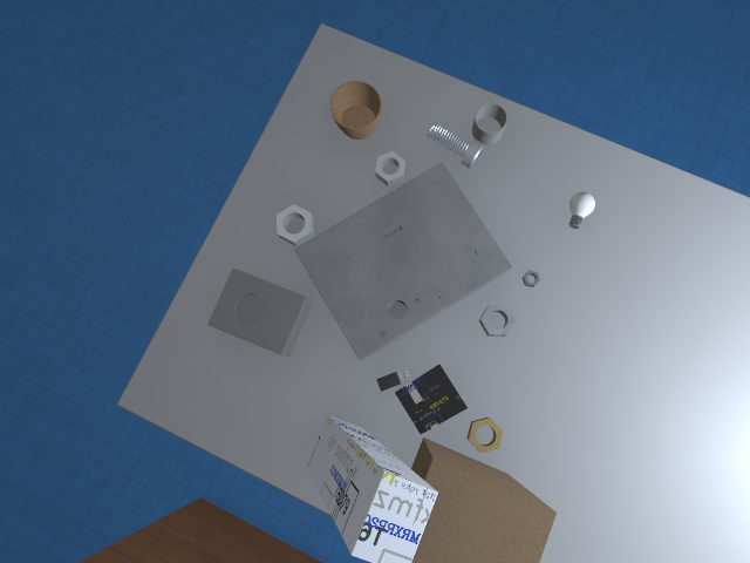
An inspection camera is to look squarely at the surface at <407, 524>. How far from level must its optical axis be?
72°
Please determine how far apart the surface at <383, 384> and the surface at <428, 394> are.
2 inches
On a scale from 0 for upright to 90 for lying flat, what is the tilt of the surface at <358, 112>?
89°
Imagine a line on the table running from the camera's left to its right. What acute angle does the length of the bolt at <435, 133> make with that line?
33°
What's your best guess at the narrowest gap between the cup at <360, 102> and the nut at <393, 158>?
1 inch
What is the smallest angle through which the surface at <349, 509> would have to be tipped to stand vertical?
18°
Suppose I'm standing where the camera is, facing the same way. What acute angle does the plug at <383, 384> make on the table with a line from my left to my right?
21°
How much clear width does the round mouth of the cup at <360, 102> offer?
2 inches
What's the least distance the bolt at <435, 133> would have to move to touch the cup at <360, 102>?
2 inches
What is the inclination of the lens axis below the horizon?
79°
